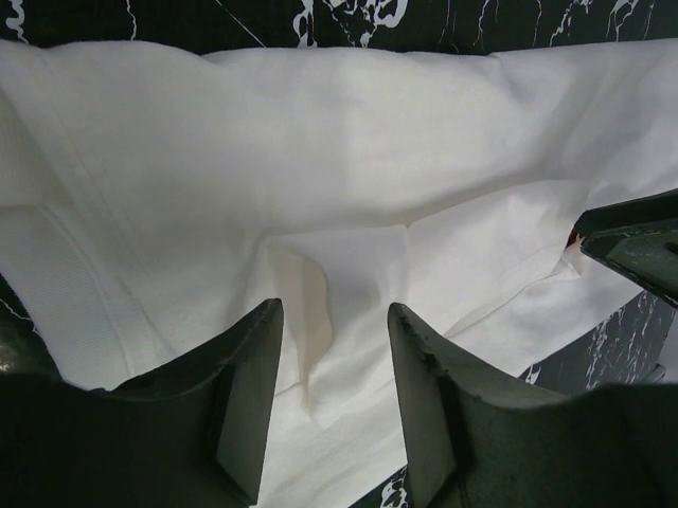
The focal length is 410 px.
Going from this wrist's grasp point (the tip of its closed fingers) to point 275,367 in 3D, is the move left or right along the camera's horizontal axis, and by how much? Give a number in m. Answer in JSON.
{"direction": "left", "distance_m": 0.020}

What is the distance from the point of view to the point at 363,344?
0.168m

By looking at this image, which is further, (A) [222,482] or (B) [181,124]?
(B) [181,124]

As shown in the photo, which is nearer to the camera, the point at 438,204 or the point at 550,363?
the point at 438,204

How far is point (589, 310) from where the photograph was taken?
0.365 meters

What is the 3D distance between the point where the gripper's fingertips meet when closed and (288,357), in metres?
0.043

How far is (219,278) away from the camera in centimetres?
15.2

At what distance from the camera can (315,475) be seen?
0.695 ft

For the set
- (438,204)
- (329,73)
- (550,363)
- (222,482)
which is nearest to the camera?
(222,482)

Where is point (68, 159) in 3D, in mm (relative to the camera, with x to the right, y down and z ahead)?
(-65, -24, 97)

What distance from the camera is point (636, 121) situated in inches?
11.87

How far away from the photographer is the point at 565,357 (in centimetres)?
40.9

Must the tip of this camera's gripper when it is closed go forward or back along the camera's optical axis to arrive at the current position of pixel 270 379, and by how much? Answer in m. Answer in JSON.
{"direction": "back", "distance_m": 0.022}

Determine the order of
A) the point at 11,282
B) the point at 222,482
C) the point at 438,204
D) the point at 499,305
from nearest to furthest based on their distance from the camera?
the point at 222,482
the point at 11,282
the point at 438,204
the point at 499,305

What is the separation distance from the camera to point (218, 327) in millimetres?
159

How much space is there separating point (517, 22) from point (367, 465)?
246 millimetres

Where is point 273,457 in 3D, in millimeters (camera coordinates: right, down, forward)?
(-31, 94, 194)

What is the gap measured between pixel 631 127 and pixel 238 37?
11.77 inches

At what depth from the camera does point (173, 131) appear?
0.386 feet

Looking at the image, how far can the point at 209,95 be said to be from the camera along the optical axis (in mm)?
123

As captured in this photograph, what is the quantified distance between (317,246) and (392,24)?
0.095m

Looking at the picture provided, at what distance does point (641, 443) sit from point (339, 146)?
14.4cm

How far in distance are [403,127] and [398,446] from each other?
0.576 feet

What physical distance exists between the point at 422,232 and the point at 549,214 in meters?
0.096

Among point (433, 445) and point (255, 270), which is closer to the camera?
point (433, 445)

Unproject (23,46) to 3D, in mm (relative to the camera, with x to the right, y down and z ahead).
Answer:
(-71, -48, 92)

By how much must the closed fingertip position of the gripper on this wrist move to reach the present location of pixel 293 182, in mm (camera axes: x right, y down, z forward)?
(-15, -47, 4)
